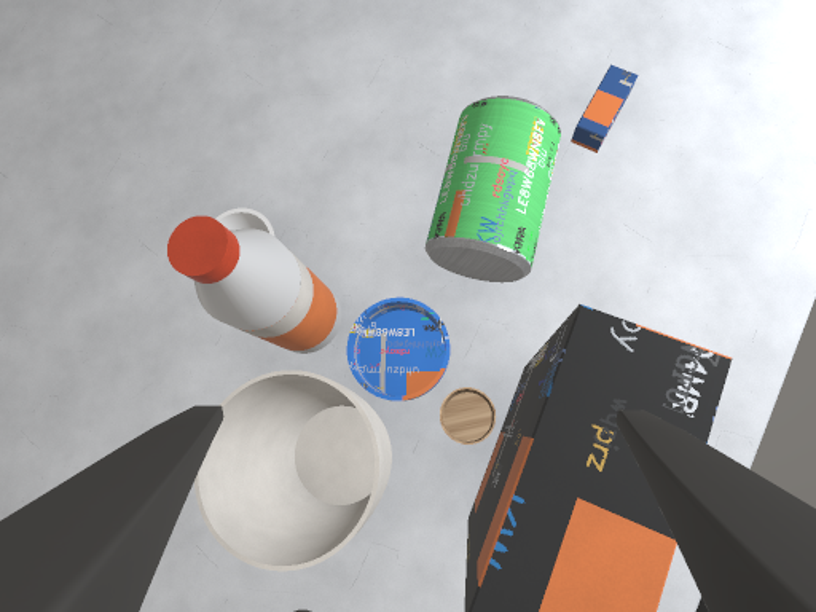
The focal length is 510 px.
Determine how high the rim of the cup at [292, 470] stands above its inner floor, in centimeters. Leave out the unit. 11.2
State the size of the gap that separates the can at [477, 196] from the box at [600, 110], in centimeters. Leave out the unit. 2.4
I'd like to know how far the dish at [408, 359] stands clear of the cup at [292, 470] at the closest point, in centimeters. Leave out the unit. 0.8
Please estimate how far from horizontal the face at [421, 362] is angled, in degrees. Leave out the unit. 0
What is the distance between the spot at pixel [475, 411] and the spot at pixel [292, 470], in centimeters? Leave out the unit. 13.6
